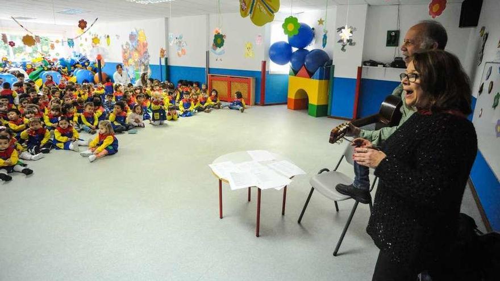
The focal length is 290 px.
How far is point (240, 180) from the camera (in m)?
2.266
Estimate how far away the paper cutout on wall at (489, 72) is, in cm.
322.3
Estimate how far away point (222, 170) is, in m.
2.482
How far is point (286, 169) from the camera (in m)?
2.512
